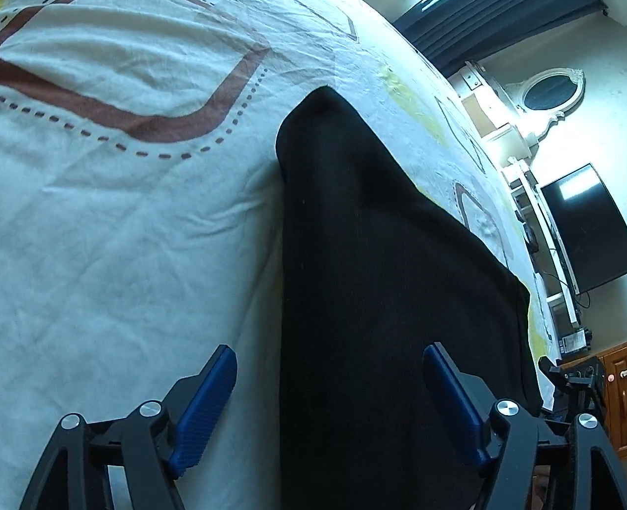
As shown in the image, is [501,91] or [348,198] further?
[501,91]

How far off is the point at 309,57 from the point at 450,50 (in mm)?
3097

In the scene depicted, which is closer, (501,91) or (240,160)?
(240,160)

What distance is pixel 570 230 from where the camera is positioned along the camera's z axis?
1.461 meters

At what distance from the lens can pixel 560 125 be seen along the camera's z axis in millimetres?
1853

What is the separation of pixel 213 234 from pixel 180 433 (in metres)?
0.092

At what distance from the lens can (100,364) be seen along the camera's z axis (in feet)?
0.271

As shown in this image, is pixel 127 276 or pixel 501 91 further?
pixel 501 91

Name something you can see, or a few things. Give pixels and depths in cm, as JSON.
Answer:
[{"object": "patterned bed sheet", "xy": [84, 226], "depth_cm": 9.7}, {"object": "black pants", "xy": [380, 325], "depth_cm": 14.7}, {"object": "TV", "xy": [587, 231], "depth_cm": 134.8}]

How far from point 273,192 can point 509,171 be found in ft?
7.906

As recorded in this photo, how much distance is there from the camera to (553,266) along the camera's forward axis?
4.786 ft

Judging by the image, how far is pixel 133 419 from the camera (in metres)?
0.062

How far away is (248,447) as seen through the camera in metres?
0.103

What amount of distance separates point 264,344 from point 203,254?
48 millimetres

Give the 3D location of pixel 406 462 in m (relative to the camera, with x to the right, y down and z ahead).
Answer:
(0.046, 0.105, 0.122)

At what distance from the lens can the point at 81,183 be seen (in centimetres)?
10.1

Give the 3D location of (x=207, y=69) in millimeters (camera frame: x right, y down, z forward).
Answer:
(-79, -135, 181)

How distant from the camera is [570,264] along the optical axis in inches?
54.31
